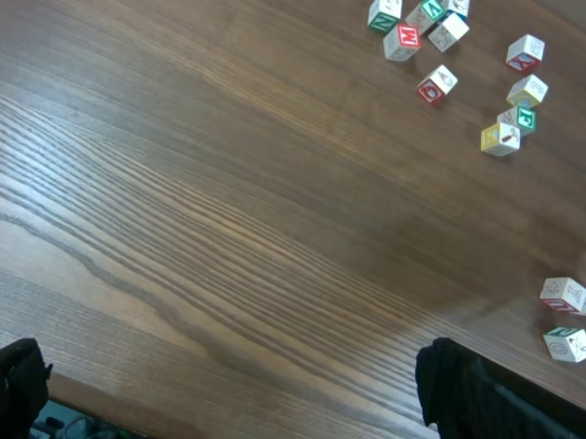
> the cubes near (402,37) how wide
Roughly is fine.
about 4 cm
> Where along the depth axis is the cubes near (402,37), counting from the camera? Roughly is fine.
about 48 cm
